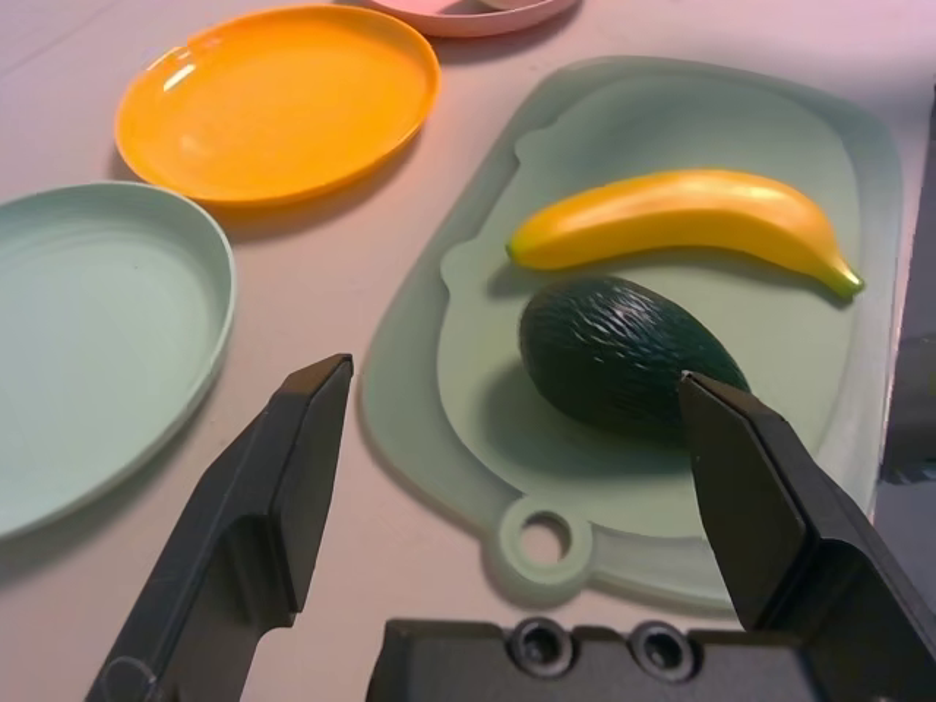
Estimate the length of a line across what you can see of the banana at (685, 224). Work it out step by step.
True size ≈ 13.5 cm
Edges: (540, 211), (834, 239)
Size in pixels = √((834 − 540)² + (239 − 211)²) = 295 px
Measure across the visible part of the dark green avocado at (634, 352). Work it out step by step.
True size ≈ 5.2 cm
Edges: (598, 425), (662, 297)
Size in pixels = √((662 − 598)² + (425 − 297)²) = 143 px
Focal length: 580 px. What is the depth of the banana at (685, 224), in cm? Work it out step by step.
Depth = focal length × true size ÷ size in pixels = 580 × 13.5 ÷ 295 = 26.5 cm
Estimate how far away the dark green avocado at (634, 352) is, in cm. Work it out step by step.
Depth = focal length × true size ÷ size in pixels = 580 × 5.2 ÷ 143 = 21.1 cm
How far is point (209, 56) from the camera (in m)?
0.406
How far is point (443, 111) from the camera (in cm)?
36.8
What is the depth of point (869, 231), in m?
0.282
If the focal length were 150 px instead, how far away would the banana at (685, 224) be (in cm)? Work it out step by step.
Depth = focal length × true size ÷ size in pixels = 150 × 13.5 ÷ 295 = 6.9 cm
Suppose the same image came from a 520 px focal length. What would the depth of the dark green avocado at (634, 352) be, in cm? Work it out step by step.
Depth = focal length × true size ÷ size in pixels = 520 × 5.2 ÷ 143 = 18.9 cm
